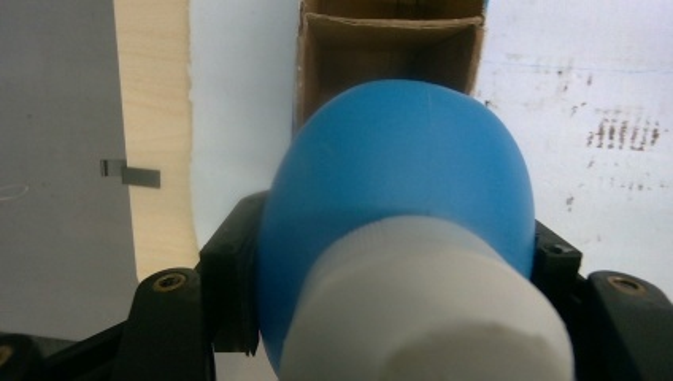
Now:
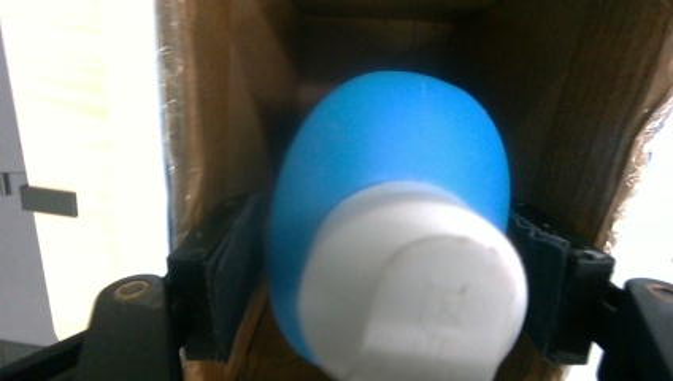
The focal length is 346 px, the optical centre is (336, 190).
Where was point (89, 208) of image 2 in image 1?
[169, 182]
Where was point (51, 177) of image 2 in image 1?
[143, 159]
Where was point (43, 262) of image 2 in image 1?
[133, 223]
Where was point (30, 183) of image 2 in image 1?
[128, 164]
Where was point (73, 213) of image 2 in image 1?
[157, 185]
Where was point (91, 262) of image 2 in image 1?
[168, 221]
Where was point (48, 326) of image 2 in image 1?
[132, 274]
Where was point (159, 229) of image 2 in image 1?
[221, 193]
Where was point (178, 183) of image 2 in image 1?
[296, 128]
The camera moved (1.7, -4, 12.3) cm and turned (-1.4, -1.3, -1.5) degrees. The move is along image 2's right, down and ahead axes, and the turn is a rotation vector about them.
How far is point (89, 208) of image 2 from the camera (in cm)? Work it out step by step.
In image 1: (169, 182)
Lens distortion: small
Corrected for the turn = (169, 182) rotated by (1.4, 1.3, 1.5) degrees = (179, 169)
Parallax in x = 179 - 89 = 90 px
Pixels from centre = 179 - 336 = -157 px
Depth = (focal length × move right - pixels from centre × move ahead) / parallax = (346 × 1.7 - (-157) × 12.3) / 90 = (588.2 - (-1931.1)) / 90 = 2519.3 / 90 = 28.0 cm
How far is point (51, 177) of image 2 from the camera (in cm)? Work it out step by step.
In image 1: (143, 159)
Lens distortion: small
Corrected for the turn = (143, 159) rotated by (1.4, 1.3, 1.5) degrees = (154, 146)
Parallax in x = 154 - 51 = 103 px
Pixels from centre = 154 - 336 = -182 px
Depth = (focal length × move right - pixels from centre × move ahead) / parallax = (346 × 1.7 - (-182) × 12.3) / 103 = (588.2 - (-2238.6)) / 103 = 2826.8 / 103 = 27.4 cm
